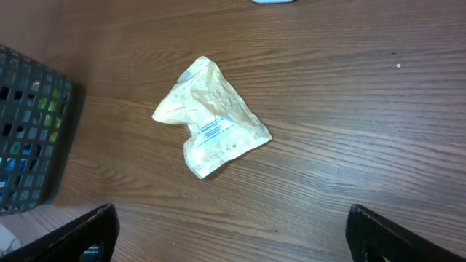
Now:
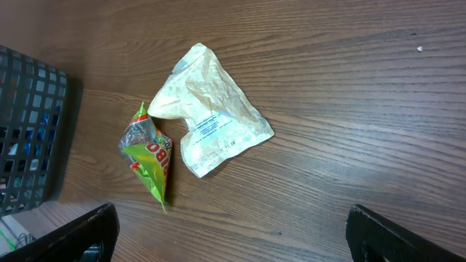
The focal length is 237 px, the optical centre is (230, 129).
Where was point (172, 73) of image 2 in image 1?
[178, 82]
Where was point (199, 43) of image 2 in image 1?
[203, 56]
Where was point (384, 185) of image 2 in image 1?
[370, 184]
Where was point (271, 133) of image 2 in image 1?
[269, 137]
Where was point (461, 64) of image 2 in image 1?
[432, 79]
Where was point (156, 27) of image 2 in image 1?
[162, 40]
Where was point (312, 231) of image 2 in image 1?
[306, 227]
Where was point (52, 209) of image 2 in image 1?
[45, 213]
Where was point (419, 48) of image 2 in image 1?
[398, 65]
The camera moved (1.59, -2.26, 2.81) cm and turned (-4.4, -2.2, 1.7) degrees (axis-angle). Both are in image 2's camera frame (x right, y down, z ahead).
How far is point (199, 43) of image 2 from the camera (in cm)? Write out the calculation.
Match in image 1: (203, 56)
Lens distortion: small
With the camera's turn undone = (203, 56) rotated by (4.4, 2.2, -1.7) degrees = (209, 37)
Parallax in x = 209 − 199 = 10 px
Pixels from centre = 209 − 230 = -21 px
Depth = (focal length × move right − pixels from centre × move ahead) / parallax = (237 × 1.59 − (-21) × 2.81) / 10 = (376.83 − (-59.01)) / 10 = 435.84 / 10 = 43.6 cm
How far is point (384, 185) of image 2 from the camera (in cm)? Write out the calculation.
Match in image 1: (370, 184)
Lens distortion: small
With the camera's turn undone = (370, 184) rotated by (4.4, 2.2, -1.7) degrees = (382, 162)
Parallax in y = 162 − 185 = -23 px
Pixels from centre = 162 − 129 = 33 px
Depth = (focal length × move down − pixels from centre × move ahead) / parallax = (237 × (-2.26) − 33 × 2.81) / (-23) = (-535.62 − 92.73) / (-23) = -628.35 / (-23) = 27.3 cm
